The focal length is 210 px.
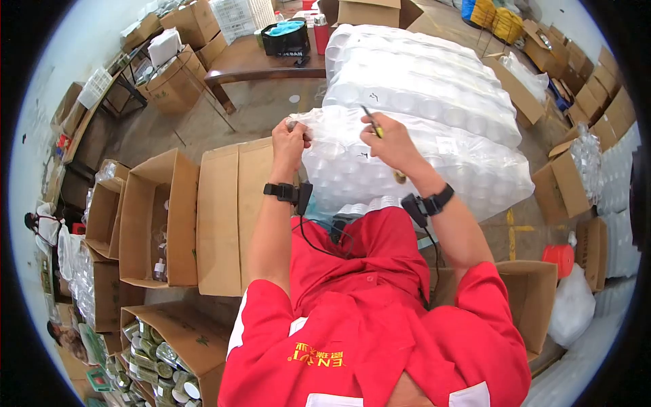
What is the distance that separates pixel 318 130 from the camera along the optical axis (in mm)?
469

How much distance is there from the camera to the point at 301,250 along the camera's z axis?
0.628m

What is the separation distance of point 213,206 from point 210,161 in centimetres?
23.8

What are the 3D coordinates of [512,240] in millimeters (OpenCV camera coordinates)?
(1250, 280, 971)

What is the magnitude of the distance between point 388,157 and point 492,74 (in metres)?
0.743

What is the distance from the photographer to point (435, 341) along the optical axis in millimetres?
190

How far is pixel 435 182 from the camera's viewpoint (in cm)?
33.5

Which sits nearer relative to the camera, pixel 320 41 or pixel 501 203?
pixel 501 203

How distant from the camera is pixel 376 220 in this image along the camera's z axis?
27.57 inches

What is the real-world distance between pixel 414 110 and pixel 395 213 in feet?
1.086

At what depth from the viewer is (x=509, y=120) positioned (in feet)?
1.535

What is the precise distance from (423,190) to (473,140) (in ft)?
0.962

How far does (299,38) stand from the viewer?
0.896 m

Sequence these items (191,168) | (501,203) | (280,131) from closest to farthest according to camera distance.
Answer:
(280,131) < (501,203) < (191,168)

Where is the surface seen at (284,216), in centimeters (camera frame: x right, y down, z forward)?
(-8.4, 3.2, 40.0)

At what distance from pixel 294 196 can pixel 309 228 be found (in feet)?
0.999

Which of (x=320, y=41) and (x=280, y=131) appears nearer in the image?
(x=280, y=131)

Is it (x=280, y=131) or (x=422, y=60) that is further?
(x=422, y=60)

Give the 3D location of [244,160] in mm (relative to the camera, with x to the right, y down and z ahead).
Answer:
(-389, -181, 902)

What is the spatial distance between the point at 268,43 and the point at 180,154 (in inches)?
30.55

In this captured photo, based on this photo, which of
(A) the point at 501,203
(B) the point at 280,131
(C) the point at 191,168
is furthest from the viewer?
(C) the point at 191,168

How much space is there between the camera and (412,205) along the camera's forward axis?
38.2 cm

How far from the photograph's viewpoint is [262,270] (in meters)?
0.357
